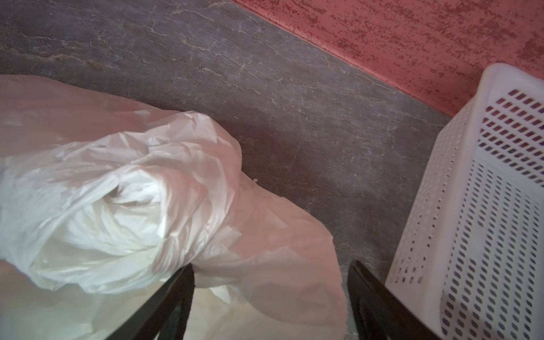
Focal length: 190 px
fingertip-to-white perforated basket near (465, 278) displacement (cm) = right: 25.5 / down: 14.4 / forward: 10.1
